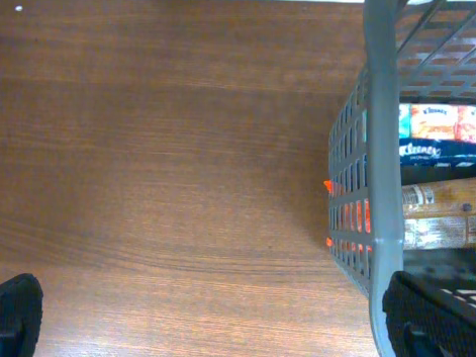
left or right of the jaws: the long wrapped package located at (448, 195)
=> Right
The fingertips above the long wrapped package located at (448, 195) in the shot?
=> No
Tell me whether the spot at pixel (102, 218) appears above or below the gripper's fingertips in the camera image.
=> Above
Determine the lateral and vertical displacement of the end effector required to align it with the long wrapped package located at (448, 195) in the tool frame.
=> 10.5 in right / 4.8 in down
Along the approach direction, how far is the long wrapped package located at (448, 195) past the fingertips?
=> 10.6 in
